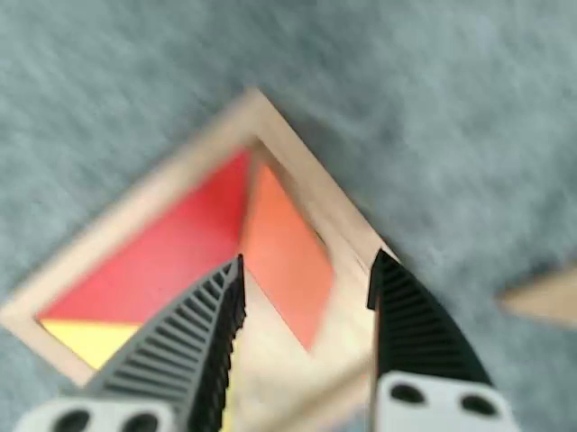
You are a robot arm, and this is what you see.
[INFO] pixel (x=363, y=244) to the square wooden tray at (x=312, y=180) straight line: 1.1 in
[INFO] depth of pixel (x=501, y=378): 6.3 in
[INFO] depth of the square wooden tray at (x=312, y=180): 4.9 in
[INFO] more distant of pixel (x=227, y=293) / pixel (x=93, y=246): pixel (x=93, y=246)
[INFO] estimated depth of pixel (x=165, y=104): 4.8 in
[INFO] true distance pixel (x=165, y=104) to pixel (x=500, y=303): 5.2 in
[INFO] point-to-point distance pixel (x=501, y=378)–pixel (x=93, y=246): 6.3 in
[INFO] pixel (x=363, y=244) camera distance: 5.2 in
